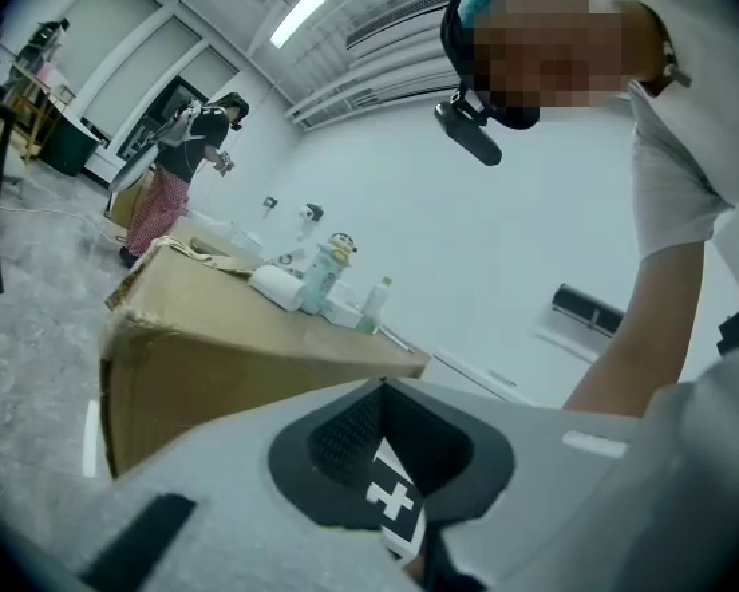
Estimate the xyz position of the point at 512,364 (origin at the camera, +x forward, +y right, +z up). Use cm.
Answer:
(59.7, 49.1, -24.9)

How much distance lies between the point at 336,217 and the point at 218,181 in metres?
2.46

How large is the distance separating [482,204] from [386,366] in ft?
2.87

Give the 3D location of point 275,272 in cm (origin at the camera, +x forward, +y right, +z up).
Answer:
(40.0, -19.8, 4.7)

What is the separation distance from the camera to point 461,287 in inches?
30.73

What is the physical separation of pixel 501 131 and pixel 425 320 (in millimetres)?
1237

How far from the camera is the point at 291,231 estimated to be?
173.9 centimetres

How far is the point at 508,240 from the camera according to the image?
71.7 centimetres

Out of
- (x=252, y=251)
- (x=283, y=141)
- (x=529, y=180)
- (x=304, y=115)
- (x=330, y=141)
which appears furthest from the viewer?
(x=283, y=141)

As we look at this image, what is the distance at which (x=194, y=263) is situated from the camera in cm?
27.5

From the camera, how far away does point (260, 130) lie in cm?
239.3

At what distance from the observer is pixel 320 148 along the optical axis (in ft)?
7.02

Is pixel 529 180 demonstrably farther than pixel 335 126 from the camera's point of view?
No

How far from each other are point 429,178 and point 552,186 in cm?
66.7

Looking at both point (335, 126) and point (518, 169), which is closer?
point (518, 169)

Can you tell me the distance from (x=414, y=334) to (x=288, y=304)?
0.59 metres

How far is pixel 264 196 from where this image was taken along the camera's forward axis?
261.8 centimetres

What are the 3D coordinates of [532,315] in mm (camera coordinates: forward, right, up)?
(601, 580, -79)

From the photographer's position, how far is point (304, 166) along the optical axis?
2.18 meters

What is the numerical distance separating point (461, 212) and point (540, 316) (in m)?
0.59

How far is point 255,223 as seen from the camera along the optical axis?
7.952ft

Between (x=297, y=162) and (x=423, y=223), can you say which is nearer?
(x=423, y=223)

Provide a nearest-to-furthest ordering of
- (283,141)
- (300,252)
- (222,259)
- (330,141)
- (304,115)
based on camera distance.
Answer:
(222,259)
(300,252)
(330,141)
(304,115)
(283,141)
